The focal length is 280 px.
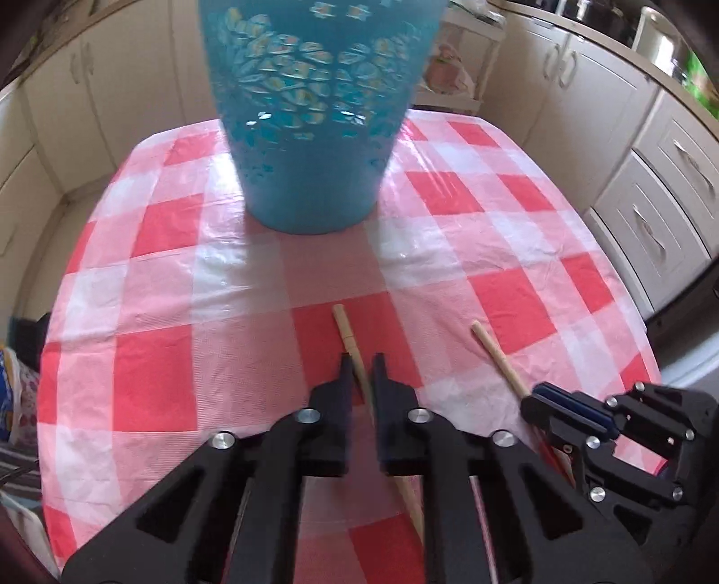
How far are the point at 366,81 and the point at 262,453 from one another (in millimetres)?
135

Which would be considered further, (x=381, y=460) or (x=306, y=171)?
(x=306, y=171)

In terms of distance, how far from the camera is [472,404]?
4.91 inches

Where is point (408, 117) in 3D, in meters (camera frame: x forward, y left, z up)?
(0.286, -0.062, 0.213)

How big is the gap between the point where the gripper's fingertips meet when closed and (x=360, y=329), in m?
0.019

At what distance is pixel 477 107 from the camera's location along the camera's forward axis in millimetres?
691

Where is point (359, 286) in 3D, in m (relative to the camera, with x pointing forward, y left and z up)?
(0.155, -0.001, 0.003)

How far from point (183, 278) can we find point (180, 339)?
4.0 cm

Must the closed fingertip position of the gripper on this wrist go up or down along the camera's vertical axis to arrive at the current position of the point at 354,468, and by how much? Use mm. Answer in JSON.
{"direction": "down", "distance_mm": 42}

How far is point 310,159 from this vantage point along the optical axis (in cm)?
12.0

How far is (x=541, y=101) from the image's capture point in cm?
56.0

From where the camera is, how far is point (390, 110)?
11.2 centimetres

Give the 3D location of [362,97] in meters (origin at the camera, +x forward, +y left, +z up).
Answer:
(0.096, -0.002, 0.082)

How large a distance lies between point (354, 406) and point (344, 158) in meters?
0.119

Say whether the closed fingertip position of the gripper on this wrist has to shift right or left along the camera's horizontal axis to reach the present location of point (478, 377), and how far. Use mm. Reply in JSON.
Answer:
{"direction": "right", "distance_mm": 65}

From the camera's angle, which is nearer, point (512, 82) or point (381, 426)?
point (381, 426)

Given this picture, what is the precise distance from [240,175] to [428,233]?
0.419 ft

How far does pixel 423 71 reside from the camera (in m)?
0.107

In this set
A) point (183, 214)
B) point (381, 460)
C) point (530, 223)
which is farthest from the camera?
point (530, 223)

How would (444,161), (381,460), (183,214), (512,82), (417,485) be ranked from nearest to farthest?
(381,460), (417,485), (183,214), (444,161), (512,82)

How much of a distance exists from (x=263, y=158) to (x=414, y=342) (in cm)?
12.1

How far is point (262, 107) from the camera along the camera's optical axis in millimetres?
93

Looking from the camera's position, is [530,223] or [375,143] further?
[530,223]

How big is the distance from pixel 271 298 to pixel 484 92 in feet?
3.700

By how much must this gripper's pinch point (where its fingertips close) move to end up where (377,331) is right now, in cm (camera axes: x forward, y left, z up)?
(1.1, -1.1, 1.5)

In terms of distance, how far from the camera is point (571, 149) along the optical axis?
0.531 meters

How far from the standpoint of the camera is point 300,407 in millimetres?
116
